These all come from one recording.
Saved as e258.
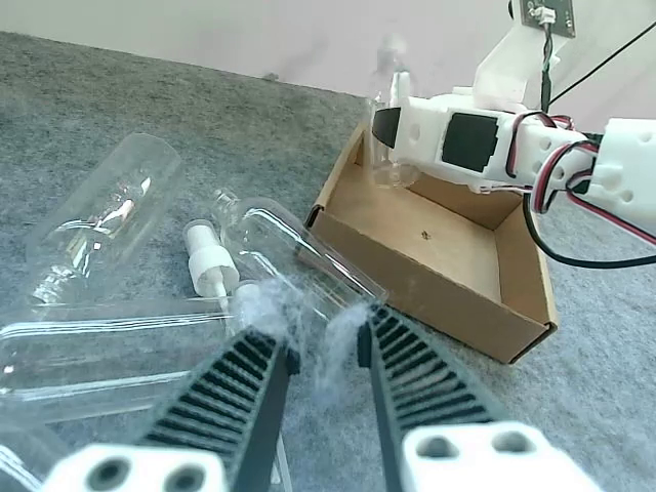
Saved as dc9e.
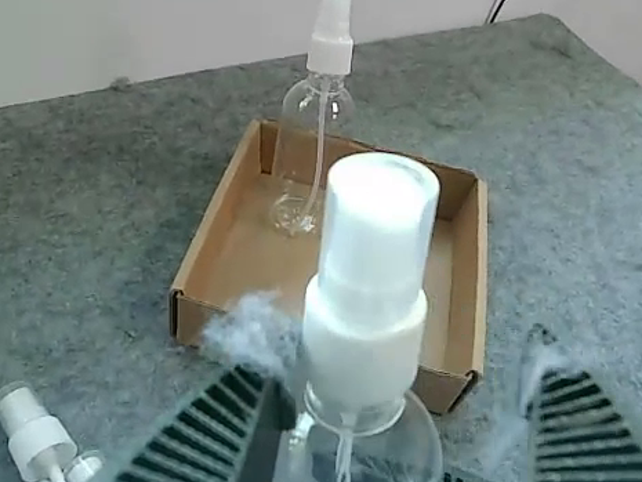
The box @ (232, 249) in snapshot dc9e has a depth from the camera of 37.8 centimeters.
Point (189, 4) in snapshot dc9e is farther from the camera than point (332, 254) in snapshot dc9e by 36.6 centimeters.
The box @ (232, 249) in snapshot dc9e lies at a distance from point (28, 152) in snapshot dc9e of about 15.3 centimeters.
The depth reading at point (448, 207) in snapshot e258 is 40.4 centimeters.
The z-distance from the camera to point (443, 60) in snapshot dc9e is 59.1 centimeters.
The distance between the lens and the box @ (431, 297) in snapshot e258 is 27.8 centimeters.
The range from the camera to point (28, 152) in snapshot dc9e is 41.1 centimeters.
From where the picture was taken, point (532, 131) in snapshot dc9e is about 52.4 centimeters away.
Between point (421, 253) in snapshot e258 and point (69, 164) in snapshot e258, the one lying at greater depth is point (421, 253) in snapshot e258.
